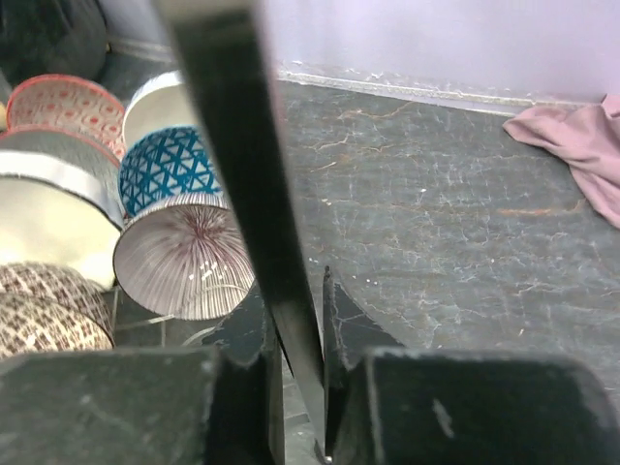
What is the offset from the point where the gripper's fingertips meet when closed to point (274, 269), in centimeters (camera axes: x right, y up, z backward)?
(-0.4, 1.1, 8.4)

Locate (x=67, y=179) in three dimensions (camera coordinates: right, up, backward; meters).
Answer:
(-0.175, 0.039, -0.270)

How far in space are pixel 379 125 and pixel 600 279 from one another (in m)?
0.294

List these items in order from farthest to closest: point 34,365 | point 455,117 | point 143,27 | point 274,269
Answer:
point 143,27, point 455,117, point 274,269, point 34,365

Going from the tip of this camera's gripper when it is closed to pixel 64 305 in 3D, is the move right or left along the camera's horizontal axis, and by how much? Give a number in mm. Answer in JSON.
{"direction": "left", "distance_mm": 165}

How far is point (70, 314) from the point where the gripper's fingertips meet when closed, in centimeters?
19.9

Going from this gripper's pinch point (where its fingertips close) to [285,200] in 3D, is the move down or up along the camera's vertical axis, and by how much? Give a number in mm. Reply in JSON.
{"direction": "up", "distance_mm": 22}

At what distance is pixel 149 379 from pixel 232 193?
27 mm

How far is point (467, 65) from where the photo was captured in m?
0.476

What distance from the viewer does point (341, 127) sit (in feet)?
1.623

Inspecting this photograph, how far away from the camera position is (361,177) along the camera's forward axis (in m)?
0.439

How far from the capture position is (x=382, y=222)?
1.306ft

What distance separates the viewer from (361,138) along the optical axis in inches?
18.85

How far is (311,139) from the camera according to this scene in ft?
1.591

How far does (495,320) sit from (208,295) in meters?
0.247

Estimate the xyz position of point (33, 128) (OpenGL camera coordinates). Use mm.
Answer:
(-231, 88, -313)

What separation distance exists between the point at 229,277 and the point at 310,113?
287mm

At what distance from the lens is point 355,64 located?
0.517 metres

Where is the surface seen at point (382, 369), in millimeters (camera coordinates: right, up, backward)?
(8, -15, -41)

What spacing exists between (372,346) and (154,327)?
1.047 ft

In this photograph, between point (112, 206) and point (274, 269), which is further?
point (112, 206)

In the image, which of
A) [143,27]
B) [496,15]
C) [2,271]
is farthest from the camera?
[143,27]

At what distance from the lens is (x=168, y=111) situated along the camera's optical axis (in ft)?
1.067

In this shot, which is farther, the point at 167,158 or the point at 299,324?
the point at 167,158

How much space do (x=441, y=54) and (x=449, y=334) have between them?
352 millimetres

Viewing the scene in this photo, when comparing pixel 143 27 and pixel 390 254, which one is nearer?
pixel 390 254

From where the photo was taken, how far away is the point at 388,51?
490 millimetres
